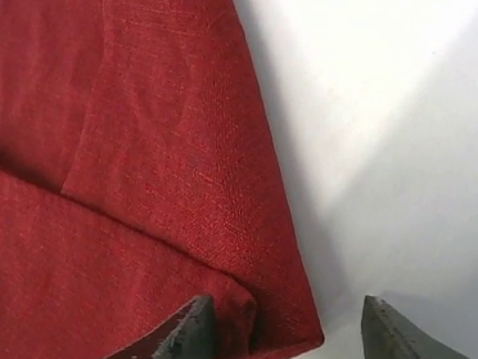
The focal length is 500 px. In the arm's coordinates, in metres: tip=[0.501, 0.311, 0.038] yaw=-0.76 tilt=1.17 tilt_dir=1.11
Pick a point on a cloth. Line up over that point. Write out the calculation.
Cloth: at (113, 183)
Going straight down, the gripper lands at: (300, 306)
Offset right in the picture ≈ -0.105 m
Offset up in the picture ≈ 0.060 m
Picture right, in the arm's axes = (cos(yaw), sin(yaw)) = (cos(-0.76), sin(-0.76)) = (0.725, -0.689)
Picture up, in the arm's axes = (-sin(yaw), cos(yaw)) = (0.689, 0.725)
Move = offset right × picture right + offset up × picture up = -0.105 × (0.725, -0.689) + 0.060 × (0.689, 0.725) = (-0.035, 0.116) m
Goal = tip + move = (0.501, 0.311) + (-0.035, 0.116) = (0.466, 0.427) m
Length of the move = √((-0.035)² + 0.116²) = 0.121 m
Lined up before the move (within 0.02 m)? 0.121 ≥ 0.02, so no
